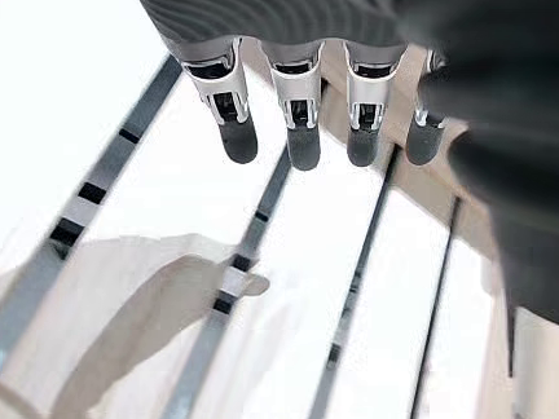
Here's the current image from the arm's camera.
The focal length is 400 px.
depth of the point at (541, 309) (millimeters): 68
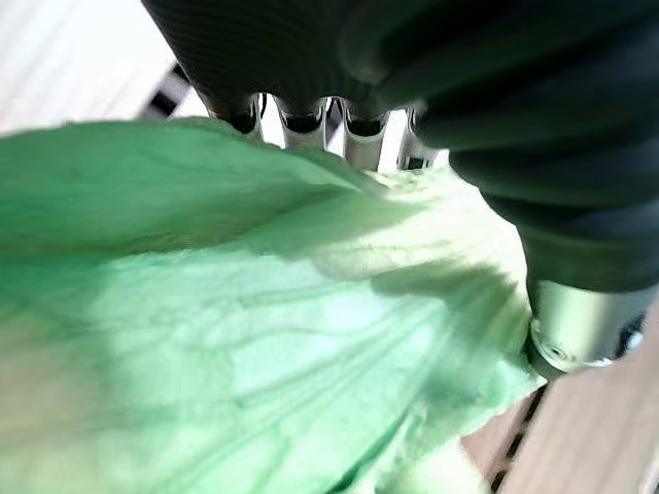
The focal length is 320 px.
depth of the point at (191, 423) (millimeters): 94
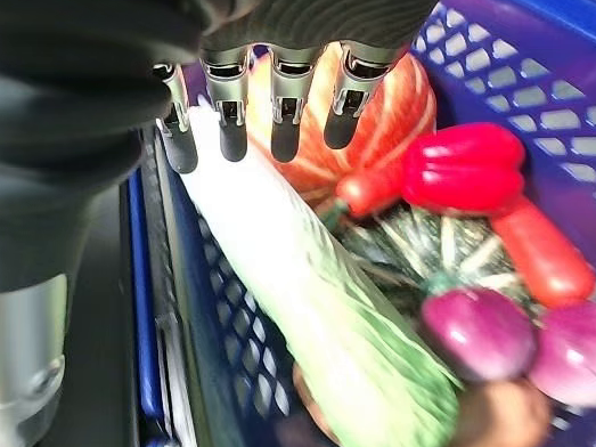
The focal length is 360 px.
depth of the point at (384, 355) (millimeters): 215
